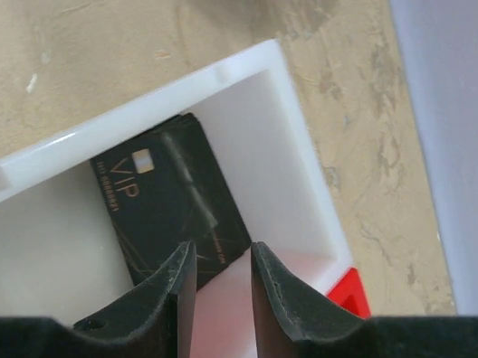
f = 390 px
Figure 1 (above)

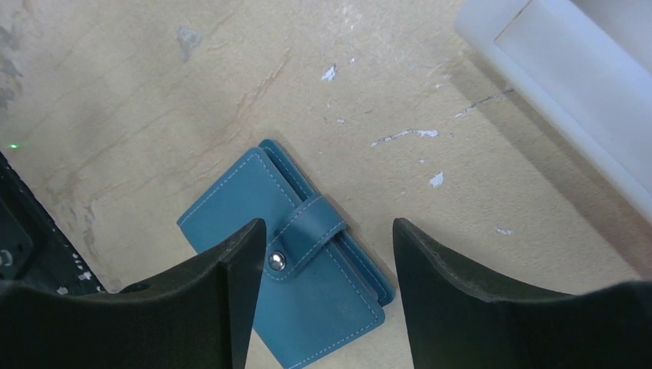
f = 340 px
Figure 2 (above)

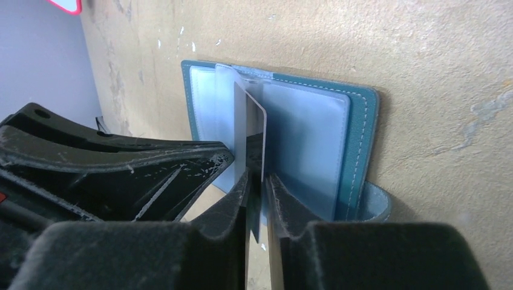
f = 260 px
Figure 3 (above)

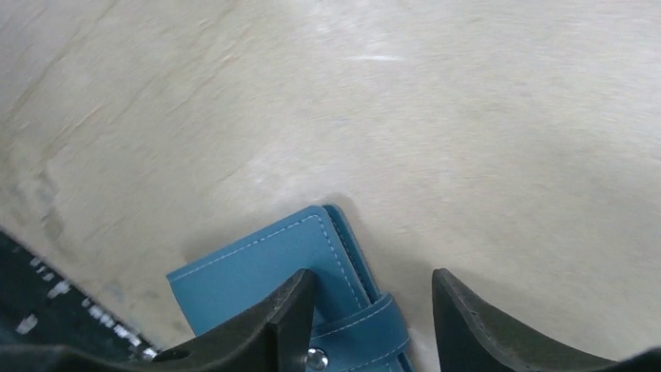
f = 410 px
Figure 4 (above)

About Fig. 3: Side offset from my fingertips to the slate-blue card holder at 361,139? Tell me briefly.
Something like 4.3 cm to the right.

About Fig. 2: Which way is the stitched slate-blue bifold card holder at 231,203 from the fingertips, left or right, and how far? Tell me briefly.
Approximately 4.9 cm to the left.

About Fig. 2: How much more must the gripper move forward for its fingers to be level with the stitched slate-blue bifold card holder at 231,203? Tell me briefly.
Roughly 1.9 cm ahead of the tips.

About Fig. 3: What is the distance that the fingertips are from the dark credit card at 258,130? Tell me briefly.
I estimate 2.6 cm.

